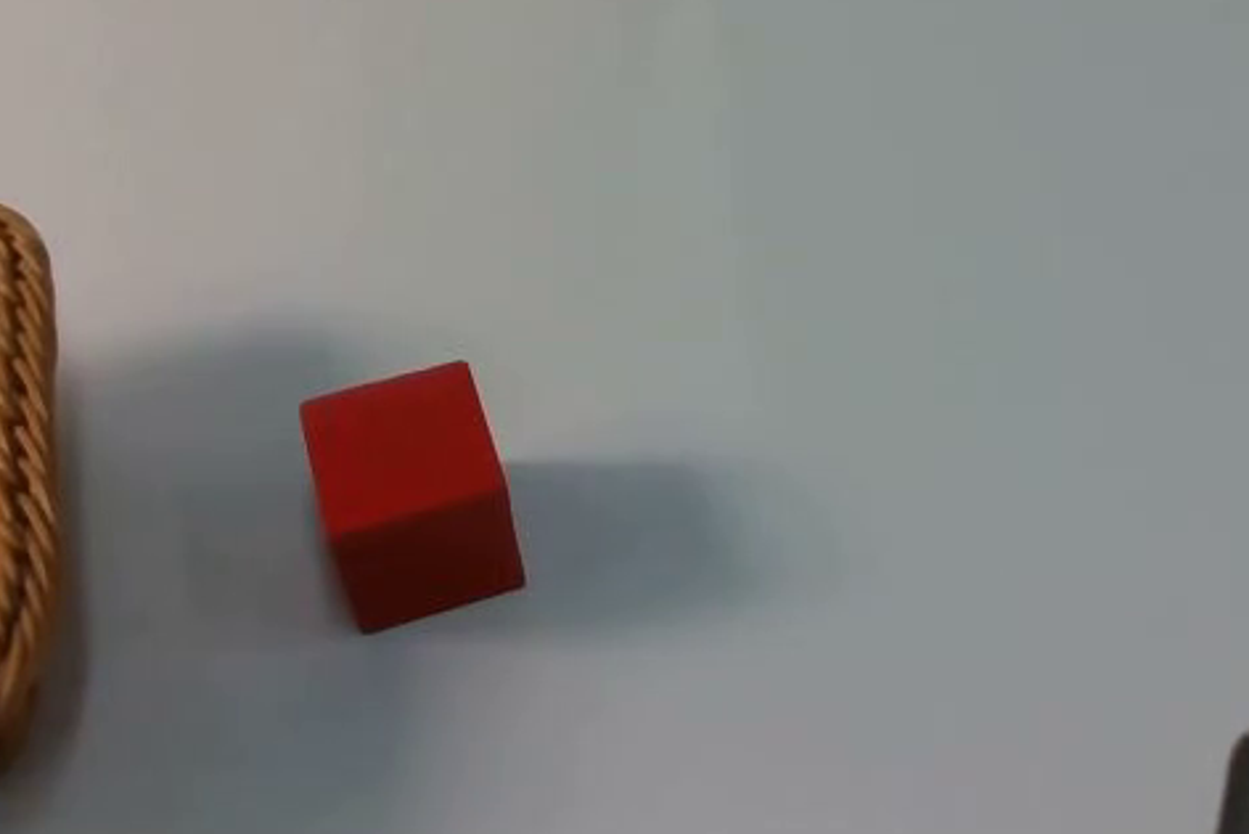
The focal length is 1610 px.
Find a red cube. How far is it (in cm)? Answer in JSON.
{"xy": [414, 501], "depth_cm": 43.1}
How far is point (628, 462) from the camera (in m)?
0.502
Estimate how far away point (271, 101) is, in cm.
62.6
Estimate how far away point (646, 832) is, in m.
0.420
